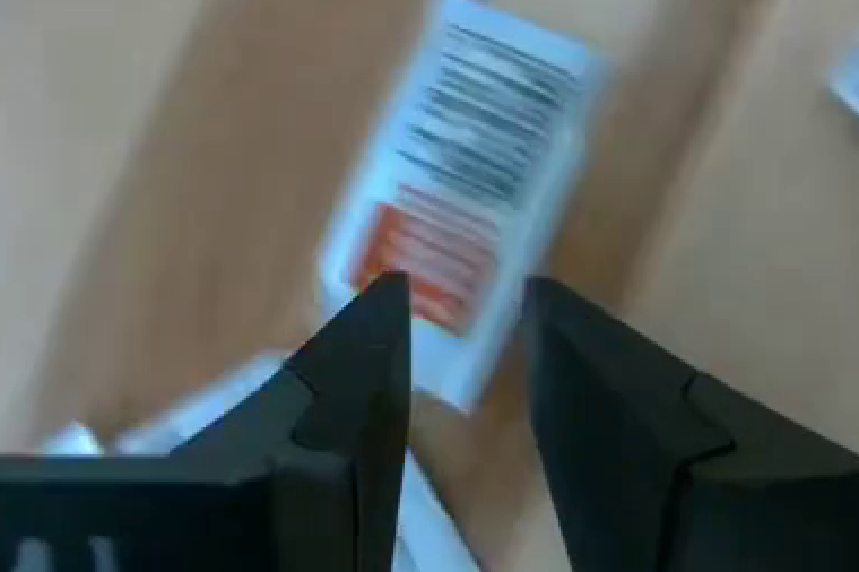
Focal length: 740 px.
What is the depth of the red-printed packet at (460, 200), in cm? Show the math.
Physical size ≈ 3.3 cm
Edges: (367, 160), (549, 238)
Size in pixels = √((549 - 367)² + (238 - 160)²) = 198 px
Distance = focal length · physical size / size in pixels = 740 · 3.3 / 198 = 12.3 cm
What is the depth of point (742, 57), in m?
0.12
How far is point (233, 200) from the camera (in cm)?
12.5
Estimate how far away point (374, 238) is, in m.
0.12
